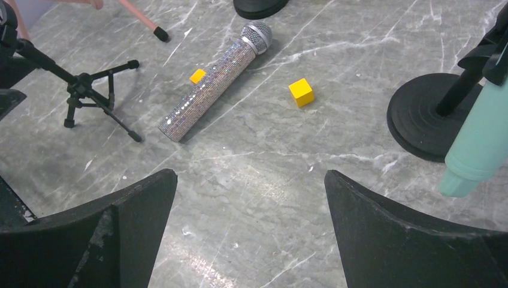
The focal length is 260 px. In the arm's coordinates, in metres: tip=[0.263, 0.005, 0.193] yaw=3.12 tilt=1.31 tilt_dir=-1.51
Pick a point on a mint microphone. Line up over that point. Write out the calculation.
Mint microphone: at (479, 144)
Going straight down, the gripper lands at: (296, 220)
Offset right in the picture: about 0.147 m
Offset up in the picture: about 0.029 m
Picture right, in the arm's axes = (cos(yaw), sin(yaw)) = (cos(3.12), sin(3.12)) = (-1.000, 0.022)
Picture up, in the arm's axes = (-sin(yaw), cos(yaw)) = (-0.022, -1.000)
Move = offset right * picture right + offset up * picture up = 0.147 * (-1.000, 0.022) + 0.029 * (-0.022, -1.000) = (-0.148, -0.026) m
Target = tip + move = (0.263, 0.005) + (-0.148, -0.026) = (0.115, -0.021) m
Length of the move = sqrt((-0.148)^2 + (-0.026)^2) = 0.150 m
Lined up already (within 0.02 m)? 0.150 >= 0.02, so no
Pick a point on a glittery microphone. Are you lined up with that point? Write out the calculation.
Glittery microphone: at (212, 84)
Going straight down, the gripper lands at: (296, 220)
Offset right in the picture: about -0.108 m
Offset up in the picture: about 0.195 m
Picture right, in the arm's axes = (cos(yaw), sin(yaw)) = (cos(3.12), sin(3.12)) = (-1.000, 0.022)
Picture up, in the arm's axes = (-sin(yaw), cos(yaw)) = (-0.022, -1.000)
Move = offset right * picture right + offset up * picture up = -0.108 * (-1.000, 0.022) + 0.195 * (-0.022, -1.000) = (0.104, -0.197) m
Target = tip + move = (0.263, 0.005) + (0.104, -0.197) = (0.367, -0.192) m
Length of the move = sqrt(0.104^2 + (-0.197)^2) = 0.223 m
Lined up (within 0.02 m)? 0.223 >= 0.02, so no
